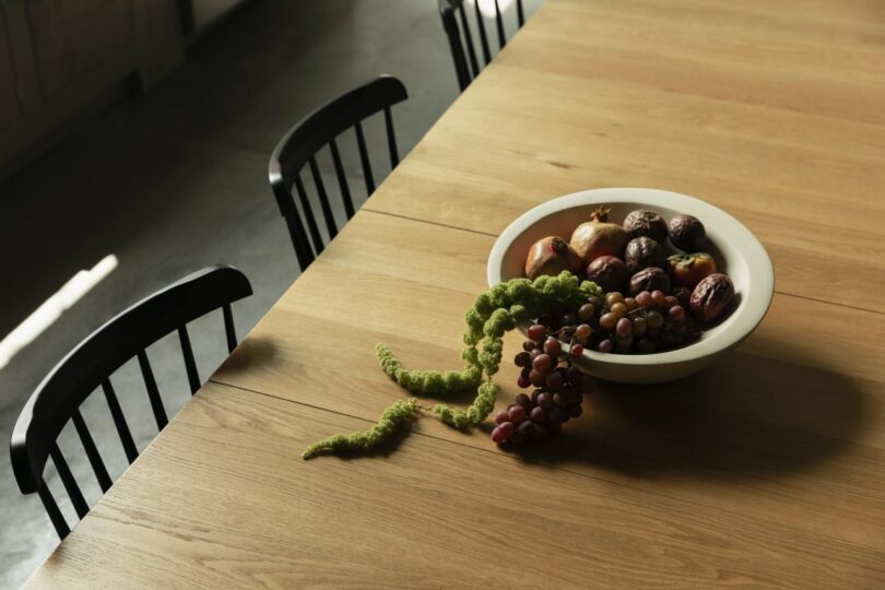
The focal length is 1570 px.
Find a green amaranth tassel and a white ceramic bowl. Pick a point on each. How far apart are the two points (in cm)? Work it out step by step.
Green amaranth tassel: at (476, 361), depth ≈ 181.3 cm
White ceramic bowl: at (669, 205), depth ≈ 193.4 cm
Gap in the image plane ≈ 30.4 cm
Depth gap = 193.4 - 181.3 = 12.1 cm
Total distance = √(gap in the image plane² + depth gap²) = √(30.4² + 12.1²) = 32.7 cm
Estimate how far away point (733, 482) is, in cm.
171.1
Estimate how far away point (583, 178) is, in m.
2.229
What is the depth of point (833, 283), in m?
2.012
